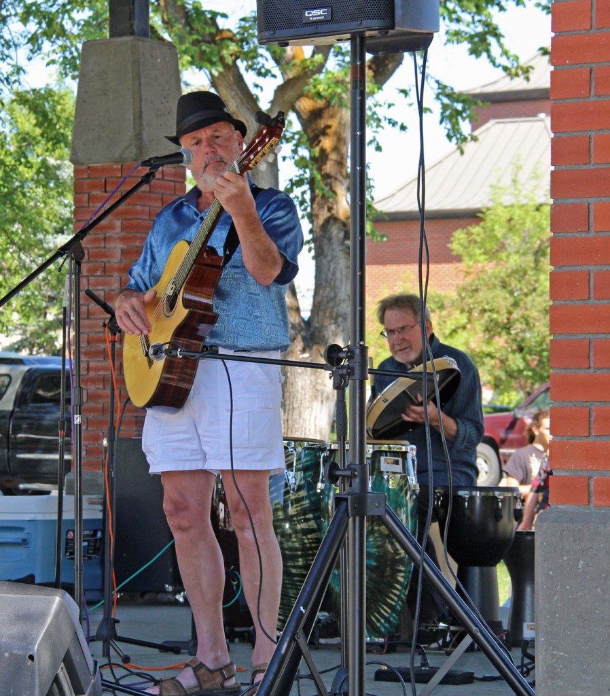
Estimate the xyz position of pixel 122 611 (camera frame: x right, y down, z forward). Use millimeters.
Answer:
(-981, 1416, 5598)

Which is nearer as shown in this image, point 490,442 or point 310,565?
point 310,565

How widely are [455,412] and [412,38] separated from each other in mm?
2427

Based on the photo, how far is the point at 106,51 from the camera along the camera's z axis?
250 inches

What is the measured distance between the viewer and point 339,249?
1298 centimetres

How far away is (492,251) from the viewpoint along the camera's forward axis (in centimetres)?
2744

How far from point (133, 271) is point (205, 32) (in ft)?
30.2

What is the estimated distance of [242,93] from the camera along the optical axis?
12844 mm

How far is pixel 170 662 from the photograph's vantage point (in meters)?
4.33

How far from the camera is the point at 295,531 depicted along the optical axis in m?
4.79

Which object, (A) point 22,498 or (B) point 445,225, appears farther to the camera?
(B) point 445,225

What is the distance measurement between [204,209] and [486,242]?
79.7 ft

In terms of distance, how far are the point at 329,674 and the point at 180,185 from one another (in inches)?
135

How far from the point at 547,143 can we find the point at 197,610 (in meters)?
34.1

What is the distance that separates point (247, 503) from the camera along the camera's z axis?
3.58 meters

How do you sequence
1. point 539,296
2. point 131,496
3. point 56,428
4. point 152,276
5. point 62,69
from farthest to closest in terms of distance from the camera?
point 539,296 > point 62,69 > point 56,428 > point 131,496 > point 152,276

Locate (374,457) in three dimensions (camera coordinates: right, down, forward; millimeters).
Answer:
(313, 490, 4680)

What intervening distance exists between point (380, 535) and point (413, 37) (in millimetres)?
2475

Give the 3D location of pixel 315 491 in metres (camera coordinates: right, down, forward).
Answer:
(0.05, 0.66, 4.79)

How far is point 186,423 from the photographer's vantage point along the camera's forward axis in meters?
3.62

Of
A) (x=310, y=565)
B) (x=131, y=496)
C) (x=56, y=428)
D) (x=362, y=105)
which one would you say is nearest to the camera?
(x=362, y=105)

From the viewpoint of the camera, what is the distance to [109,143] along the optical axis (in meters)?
6.27

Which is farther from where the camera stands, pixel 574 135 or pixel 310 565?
pixel 310 565
